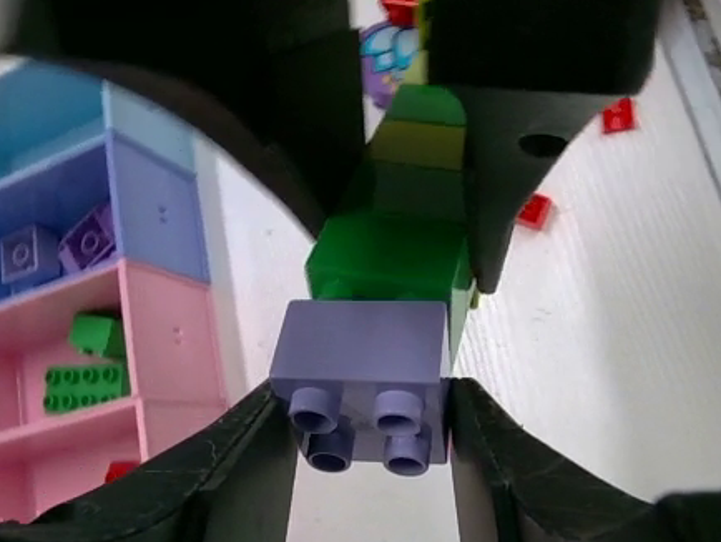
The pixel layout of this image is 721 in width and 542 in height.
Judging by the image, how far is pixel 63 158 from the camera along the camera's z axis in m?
0.384

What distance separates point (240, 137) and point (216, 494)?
0.191ft

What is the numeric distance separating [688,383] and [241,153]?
256 mm

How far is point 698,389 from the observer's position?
289 mm

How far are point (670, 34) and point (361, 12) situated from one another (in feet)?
0.588

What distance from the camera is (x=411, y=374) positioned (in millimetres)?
112

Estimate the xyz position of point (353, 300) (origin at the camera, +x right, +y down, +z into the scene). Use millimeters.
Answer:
(-1, 6, 130)

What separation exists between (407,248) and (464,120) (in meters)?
0.050

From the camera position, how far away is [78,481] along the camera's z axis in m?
0.417

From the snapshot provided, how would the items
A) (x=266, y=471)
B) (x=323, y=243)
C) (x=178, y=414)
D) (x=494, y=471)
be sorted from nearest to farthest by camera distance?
(x=494, y=471) < (x=266, y=471) < (x=323, y=243) < (x=178, y=414)

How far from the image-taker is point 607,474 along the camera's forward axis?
297 mm

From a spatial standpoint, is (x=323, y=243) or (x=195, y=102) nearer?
(x=195, y=102)

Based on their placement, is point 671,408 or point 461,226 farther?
point 671,408

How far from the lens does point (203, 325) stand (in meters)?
0.393

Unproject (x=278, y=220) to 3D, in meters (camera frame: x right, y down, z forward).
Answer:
(-0.050, -0.030, 0.403)

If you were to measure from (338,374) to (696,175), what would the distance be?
26.7 centimetres

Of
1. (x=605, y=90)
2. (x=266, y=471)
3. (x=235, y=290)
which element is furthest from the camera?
(x=235, y=290)

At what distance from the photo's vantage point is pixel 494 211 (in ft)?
0.401

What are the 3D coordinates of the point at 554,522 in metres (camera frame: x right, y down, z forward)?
(0.020, 0.026, 0.066)

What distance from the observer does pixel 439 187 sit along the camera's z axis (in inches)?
5.86

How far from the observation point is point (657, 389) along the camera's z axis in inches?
11.67

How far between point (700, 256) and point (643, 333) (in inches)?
1.77

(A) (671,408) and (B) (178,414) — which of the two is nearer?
(A) (671,408)
